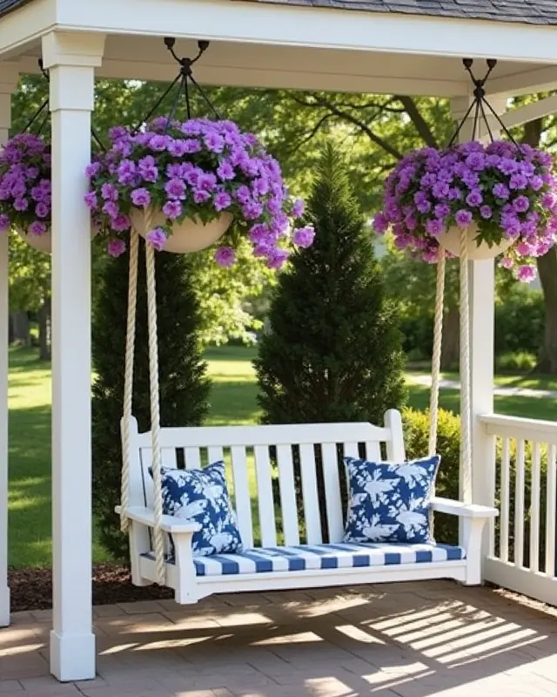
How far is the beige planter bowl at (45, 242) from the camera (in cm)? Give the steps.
Edges: (19, 235), (97, 231)
Real size ≈ 33.4 cm
Size in the image = √((97 - 19)² + (235 - 231)²) = 78 px
Focal length ≈ 1260 px
Depth = focal length × real size / size in the image = 1260 × 33.4 / 78 = 539.5 cm
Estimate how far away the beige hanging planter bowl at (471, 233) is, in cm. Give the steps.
Edges: (438, 235), (508, 248)
Real size ≈ 31.9 cm
Size in the image = √((508 - 438)² + (248 - 235)²) = 71 px
Depth = focal length × real size / size in the image = 1260 × 31.9 / 71 = 566.1 cm
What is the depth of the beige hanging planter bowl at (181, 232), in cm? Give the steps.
Edges: (130, 218), (230, 223)
Real size ≈ 38.2 cm
Size in the image = √((230 - 130)² + (223 - 218)²) = 100 px
Depth = focal length × real size / size in the image = 1260 × 38.2 / 100 = 481.3 cm
